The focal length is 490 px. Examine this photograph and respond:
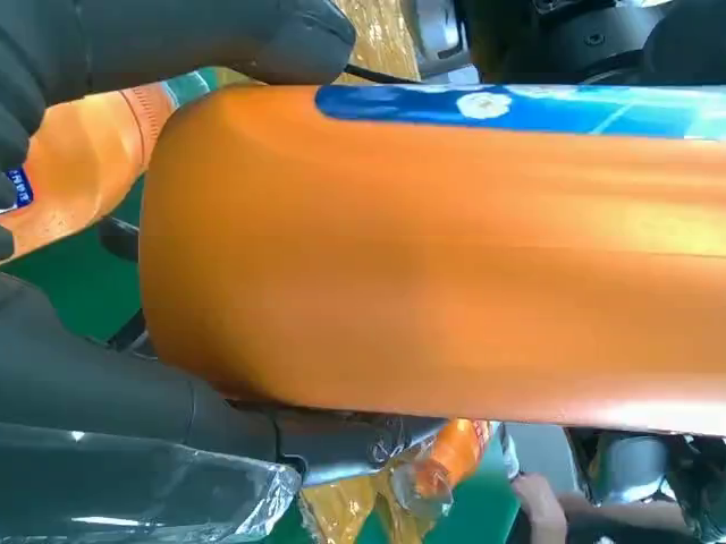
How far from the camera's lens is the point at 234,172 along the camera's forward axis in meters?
0.101

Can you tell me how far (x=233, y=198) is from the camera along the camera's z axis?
0.329ft

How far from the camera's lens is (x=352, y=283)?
0.319 ft

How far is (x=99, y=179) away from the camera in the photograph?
0.748 feet

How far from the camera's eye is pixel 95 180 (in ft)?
0.743

